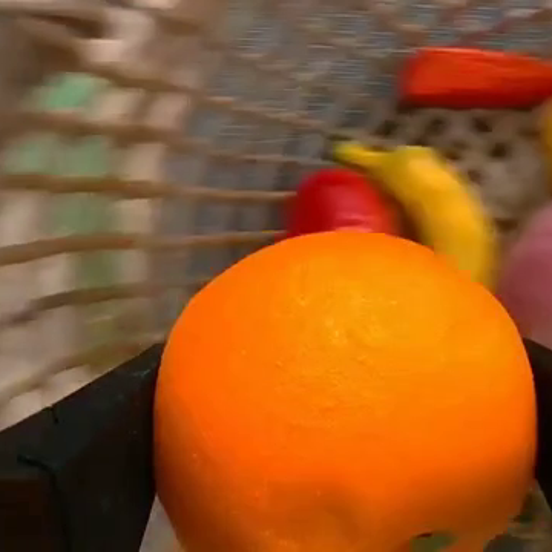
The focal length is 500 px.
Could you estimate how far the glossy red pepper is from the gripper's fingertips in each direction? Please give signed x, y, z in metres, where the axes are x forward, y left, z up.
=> (0.129, -0.006, 0.055)
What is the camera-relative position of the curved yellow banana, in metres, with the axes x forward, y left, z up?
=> (0.233, -0.064, 0.035)
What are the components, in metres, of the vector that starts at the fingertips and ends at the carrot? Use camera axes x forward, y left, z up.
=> (0.138, -0.088, 0.118)
